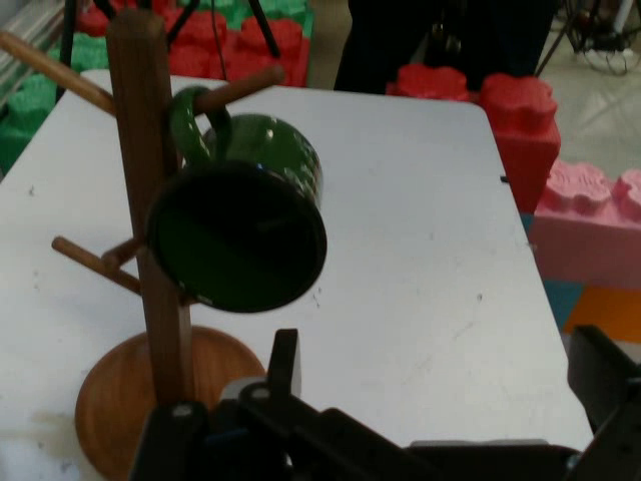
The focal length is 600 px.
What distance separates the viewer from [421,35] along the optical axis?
125.9cm

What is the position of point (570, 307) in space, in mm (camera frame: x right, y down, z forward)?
(527, 142, 1290)

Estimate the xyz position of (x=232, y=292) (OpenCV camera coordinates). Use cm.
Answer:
(-4.8, 2.8, 32.7)

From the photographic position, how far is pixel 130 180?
312 millimetres

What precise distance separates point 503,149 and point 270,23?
526 millimetres

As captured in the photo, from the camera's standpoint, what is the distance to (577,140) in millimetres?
2035

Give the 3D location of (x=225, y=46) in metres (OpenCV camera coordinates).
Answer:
(-0.182, -0.371, 1.168)

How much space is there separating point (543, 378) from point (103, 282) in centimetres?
41.6

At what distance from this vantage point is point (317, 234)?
289mm

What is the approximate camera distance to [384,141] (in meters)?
0.815

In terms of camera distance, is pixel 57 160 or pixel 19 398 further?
pixel 57 160

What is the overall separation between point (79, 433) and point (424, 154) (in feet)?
1.756

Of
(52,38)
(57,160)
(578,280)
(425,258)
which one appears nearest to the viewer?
(425,258)

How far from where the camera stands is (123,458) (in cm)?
43.7

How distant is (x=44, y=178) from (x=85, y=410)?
0.347 metres

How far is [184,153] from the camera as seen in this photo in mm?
281

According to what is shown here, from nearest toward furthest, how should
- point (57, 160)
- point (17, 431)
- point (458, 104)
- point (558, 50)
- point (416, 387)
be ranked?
1. point (17, 431)
2. point (416, 387)
3. point (57, 160)
4. point (458, 104)
5. point (558, 50)

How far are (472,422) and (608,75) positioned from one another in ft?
7.581

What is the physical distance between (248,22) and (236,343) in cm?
84.7

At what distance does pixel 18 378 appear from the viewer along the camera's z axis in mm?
500

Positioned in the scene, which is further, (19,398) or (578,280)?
(578,280)

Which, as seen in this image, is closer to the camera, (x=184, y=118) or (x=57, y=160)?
(x=184, y=118)

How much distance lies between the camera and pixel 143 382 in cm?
48.2
